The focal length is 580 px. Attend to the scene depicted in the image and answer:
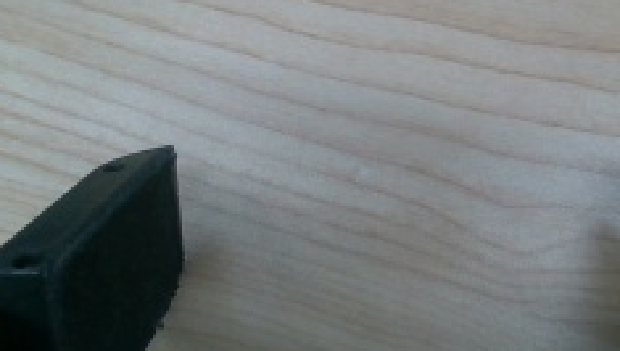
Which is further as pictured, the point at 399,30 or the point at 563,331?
the point at 399,30

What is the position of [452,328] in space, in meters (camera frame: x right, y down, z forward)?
(0.024, 0.026, 0.096)

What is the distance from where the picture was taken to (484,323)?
0.096 m

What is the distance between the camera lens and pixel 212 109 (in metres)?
0.118

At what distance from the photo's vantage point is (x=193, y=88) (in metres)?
0.121

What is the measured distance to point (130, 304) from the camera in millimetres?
76

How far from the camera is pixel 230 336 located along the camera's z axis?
0.098 metres

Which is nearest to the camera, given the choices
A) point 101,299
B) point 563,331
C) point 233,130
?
point 101,299

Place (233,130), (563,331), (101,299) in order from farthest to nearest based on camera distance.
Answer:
(233,130), (563,331), (101,299)

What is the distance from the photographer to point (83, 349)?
0.065m

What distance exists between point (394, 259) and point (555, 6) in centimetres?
7.0

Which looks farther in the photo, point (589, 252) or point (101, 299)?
point (589, 252)

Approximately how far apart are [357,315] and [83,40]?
8.4 centimetres

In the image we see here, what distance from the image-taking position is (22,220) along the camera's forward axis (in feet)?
0.362

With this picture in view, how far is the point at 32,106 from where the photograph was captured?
12.2cm

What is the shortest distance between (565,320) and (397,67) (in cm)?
5.9

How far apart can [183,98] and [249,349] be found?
0.052 meters

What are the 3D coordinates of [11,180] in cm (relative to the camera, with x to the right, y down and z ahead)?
(-5.7, 0.1, 11.4)

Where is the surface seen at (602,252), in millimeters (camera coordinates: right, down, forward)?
(52, 14, 99)

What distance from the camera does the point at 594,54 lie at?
11.7 cm

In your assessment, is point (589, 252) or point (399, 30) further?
point (399, 30)

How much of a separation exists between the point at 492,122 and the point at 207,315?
0.212ft
